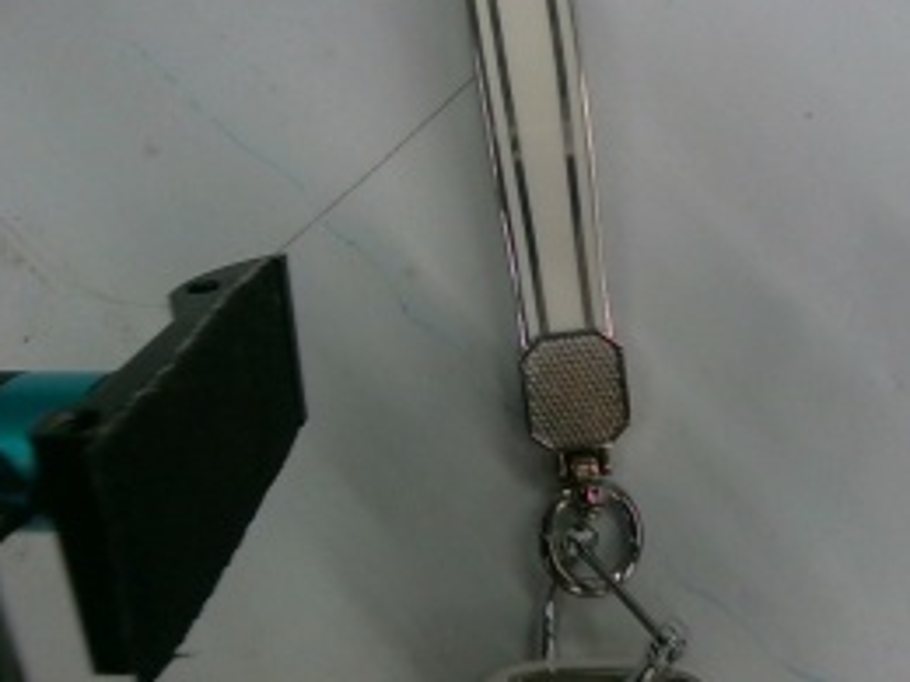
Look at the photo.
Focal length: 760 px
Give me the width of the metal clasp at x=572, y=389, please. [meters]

0.015 meters

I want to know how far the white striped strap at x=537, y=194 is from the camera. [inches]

It's 4.8 inches away.

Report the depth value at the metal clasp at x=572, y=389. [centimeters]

11.7 centimeters, roughly.

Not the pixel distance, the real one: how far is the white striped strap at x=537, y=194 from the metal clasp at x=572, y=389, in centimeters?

That's roughly 3.1 centimeters.

